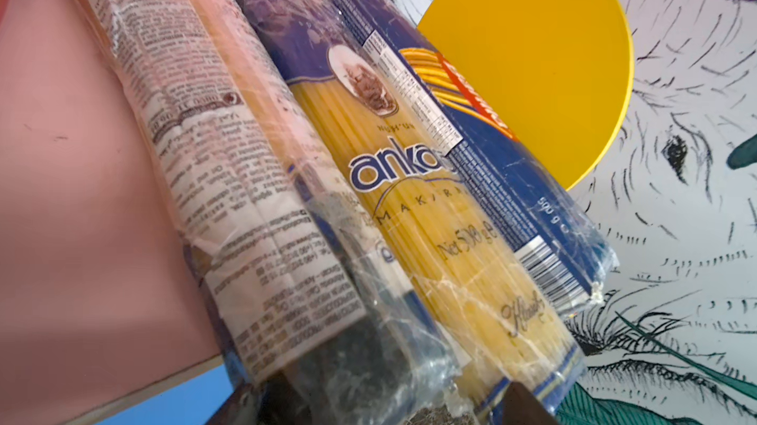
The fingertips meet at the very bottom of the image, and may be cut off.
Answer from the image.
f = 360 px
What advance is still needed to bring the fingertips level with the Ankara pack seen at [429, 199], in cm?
8.1 cm
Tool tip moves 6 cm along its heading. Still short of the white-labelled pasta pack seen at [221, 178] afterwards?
no
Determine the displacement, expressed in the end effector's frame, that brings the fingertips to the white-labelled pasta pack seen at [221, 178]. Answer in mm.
49 mm to the left / 43 mm up / 40 mm forward
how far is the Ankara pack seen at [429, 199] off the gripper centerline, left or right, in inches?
0.9 in to the right
